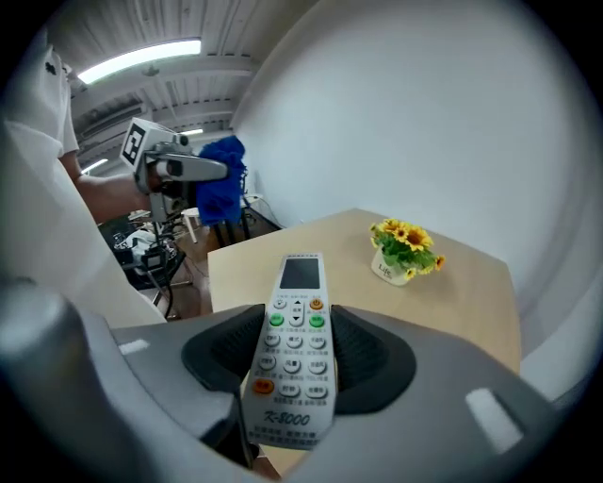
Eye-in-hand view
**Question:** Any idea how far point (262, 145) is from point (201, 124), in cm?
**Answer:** 330.0 cm

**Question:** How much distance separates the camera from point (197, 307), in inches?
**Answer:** 40.7 in

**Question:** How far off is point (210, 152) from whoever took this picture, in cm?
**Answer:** 16.0 cm

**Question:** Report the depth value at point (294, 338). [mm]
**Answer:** 79 mm

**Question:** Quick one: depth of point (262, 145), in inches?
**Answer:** 75.2 in

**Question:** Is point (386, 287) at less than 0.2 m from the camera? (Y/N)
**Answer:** N

